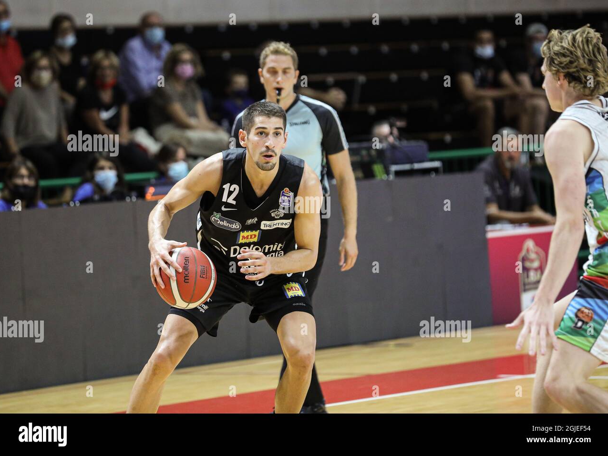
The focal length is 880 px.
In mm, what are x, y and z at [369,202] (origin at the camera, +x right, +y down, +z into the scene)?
(644, -254, 8632)

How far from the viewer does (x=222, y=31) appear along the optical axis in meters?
12.5

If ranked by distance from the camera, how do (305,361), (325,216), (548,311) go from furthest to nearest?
1. (325,216)
2. (305,361)
3. (548,311)

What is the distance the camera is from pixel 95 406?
6.28 metres

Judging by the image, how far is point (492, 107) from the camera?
12115 millimetres

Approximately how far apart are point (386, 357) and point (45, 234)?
10.3 ft

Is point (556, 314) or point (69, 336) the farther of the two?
point (69, 336)

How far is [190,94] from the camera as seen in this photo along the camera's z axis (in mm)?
10540

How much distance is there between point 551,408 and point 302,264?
1.45 metres

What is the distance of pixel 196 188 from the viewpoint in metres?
4.59

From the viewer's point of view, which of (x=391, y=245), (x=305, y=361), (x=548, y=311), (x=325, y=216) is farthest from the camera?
(x=391, y=245)

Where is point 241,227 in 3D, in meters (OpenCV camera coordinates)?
(-0.33, 0.00, 4.65)

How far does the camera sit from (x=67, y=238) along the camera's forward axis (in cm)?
730

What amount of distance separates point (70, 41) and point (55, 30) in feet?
0.70

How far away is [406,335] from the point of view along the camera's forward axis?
29.1 ft

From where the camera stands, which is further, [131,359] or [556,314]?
[131,359]

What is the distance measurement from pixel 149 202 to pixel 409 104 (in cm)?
633

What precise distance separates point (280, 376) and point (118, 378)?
2698mm

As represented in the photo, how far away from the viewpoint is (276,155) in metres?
4.54

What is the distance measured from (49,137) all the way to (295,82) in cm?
503

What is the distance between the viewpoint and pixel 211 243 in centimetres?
477

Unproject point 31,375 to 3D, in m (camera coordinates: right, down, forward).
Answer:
(-2.18, 1.18, 7.05)

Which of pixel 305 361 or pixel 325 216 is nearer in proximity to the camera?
pixel 305 361
